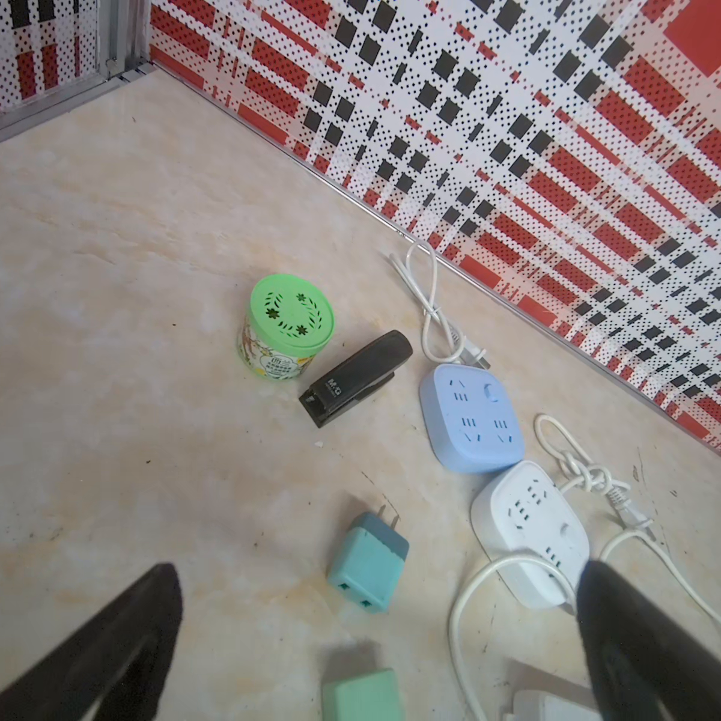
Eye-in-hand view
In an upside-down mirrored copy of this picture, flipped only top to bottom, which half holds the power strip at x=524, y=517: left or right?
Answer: right
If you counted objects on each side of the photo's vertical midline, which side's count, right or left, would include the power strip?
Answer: right
